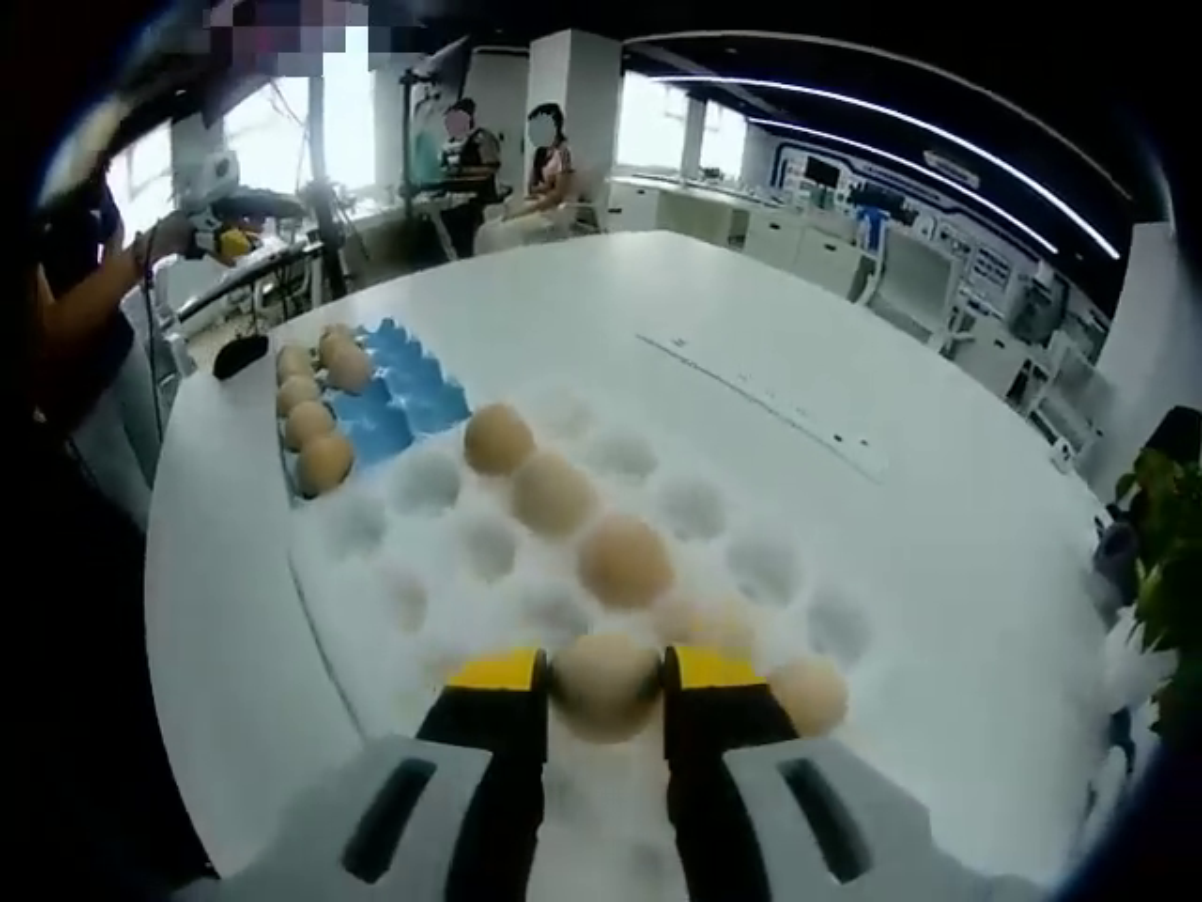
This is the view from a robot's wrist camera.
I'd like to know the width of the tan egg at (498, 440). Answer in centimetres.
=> 3.6
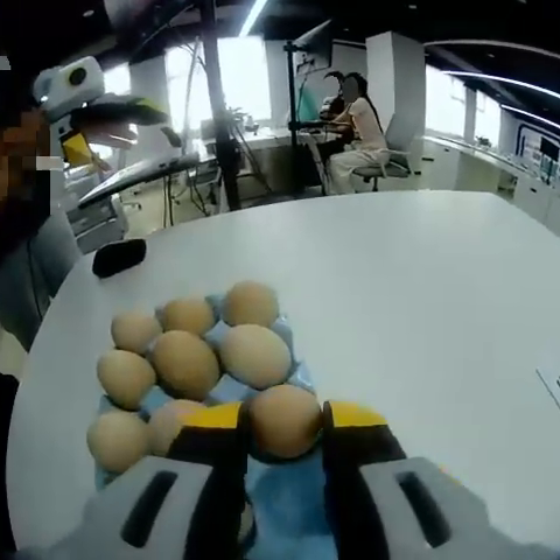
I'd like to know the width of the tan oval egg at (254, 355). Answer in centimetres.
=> 4.3
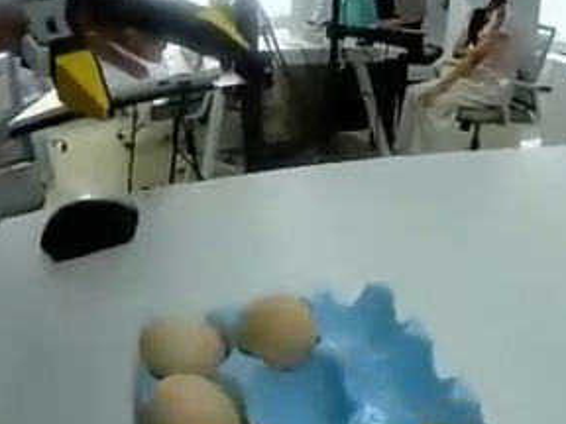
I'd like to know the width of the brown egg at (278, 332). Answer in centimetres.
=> 3.8
